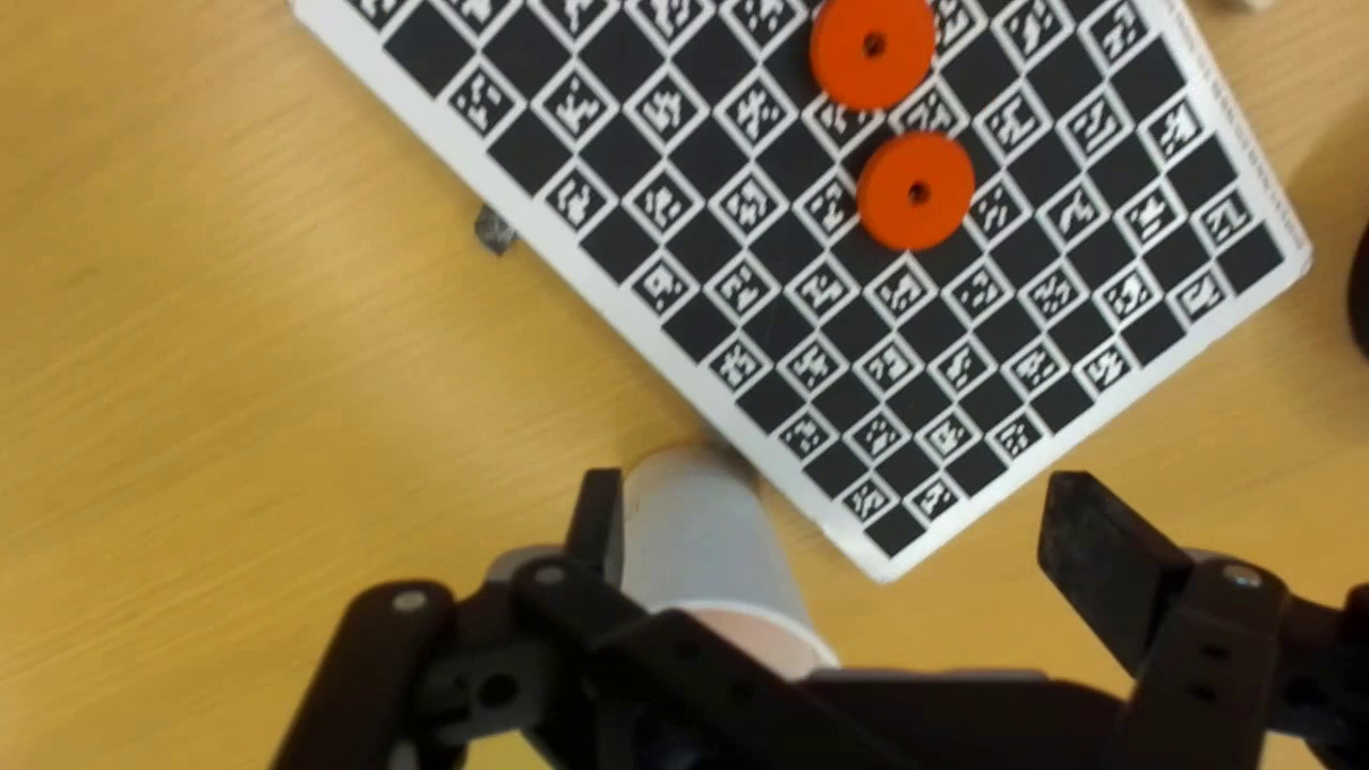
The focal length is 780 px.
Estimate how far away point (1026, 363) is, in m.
0.292
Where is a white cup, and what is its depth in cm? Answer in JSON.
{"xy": [706, 568], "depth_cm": 23.2}
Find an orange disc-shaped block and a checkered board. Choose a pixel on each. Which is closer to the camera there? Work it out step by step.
Orange disc-shaped block: pixel (914, 188), depth ≈ 25.8 cm
Checkered board: pixel (901, 375), depth ≈ 29.0 cm
Comparison: 25.8 < 29.0
Closer to the camera: orange disc-shaped block
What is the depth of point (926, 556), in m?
0.325
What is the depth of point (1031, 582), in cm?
35.9
